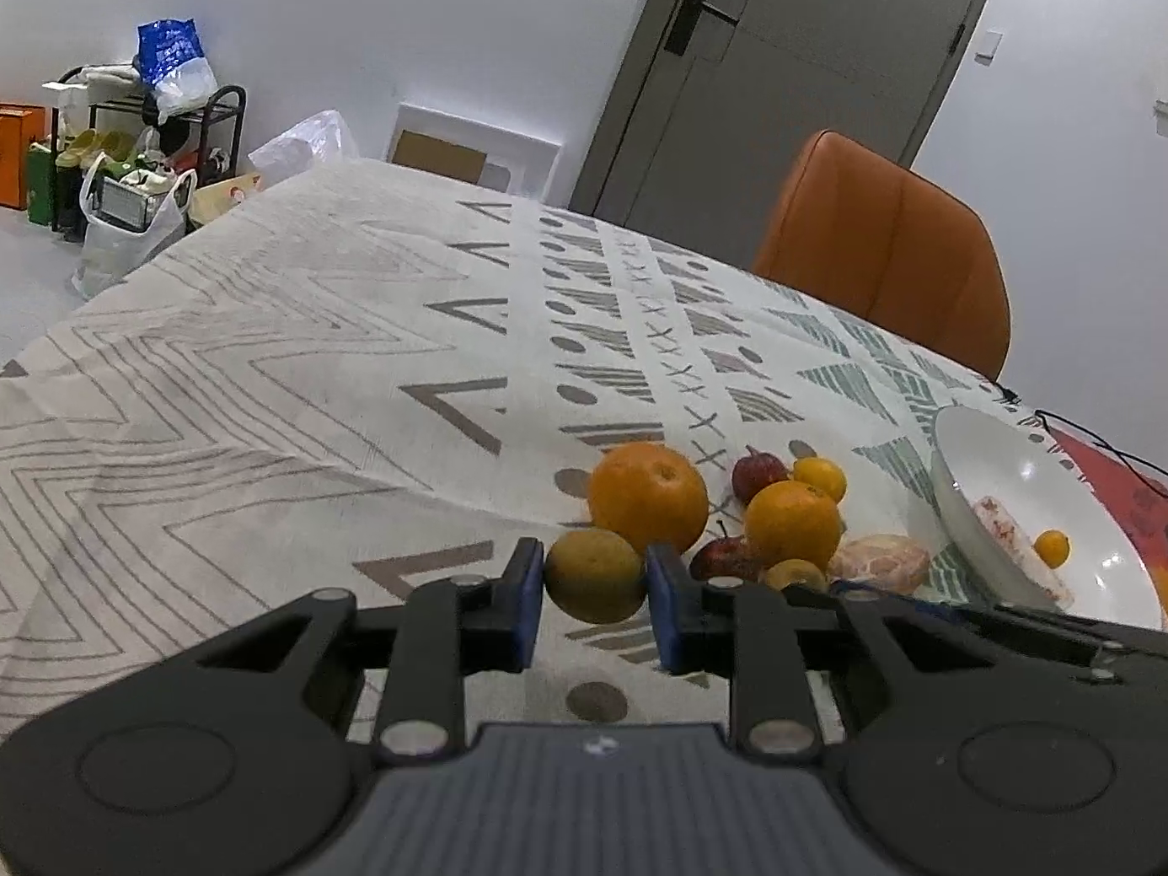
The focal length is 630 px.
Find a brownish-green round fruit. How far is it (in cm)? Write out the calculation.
Position in the image: (593, 571)
Opposite edges: (594, 529), (594, 623)
Size in the image = 623 - 529 = 94 px
Physical size ≈ 2.1 cm
Distance from the camera = focal length × physical size / size in the image = 630 × 2.1 / 94 = 14.1 cm
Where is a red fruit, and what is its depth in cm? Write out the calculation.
Position in the image: (762, 468)
Opposite edges: (732, 485), (777, 457)
Size in the image = √((777 - 732)² + (485 - 457)²) = 53 px
Physical size ≈ 2.3 cm
Distance from the camera = focal length × physical size / size in the image = 630 × 2.3 / 53 = 27.3 cm
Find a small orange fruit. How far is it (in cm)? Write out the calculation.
Position in the image: (645, 491)
Opposite edges: (598, 464), (702, 530)
Size in the image = √((702 - 598)² + (530 - 464)²) = 123 px
Physical size ≈ 4.2 cm
Distance from the camera = focal length × physical size / size in the image = 630 × 4.2 / 123 = 21.5 cm
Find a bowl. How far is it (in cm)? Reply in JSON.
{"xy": [982, 456], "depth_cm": 35.7}
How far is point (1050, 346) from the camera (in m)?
1.039
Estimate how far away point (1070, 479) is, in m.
0.356
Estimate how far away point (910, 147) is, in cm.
158.4
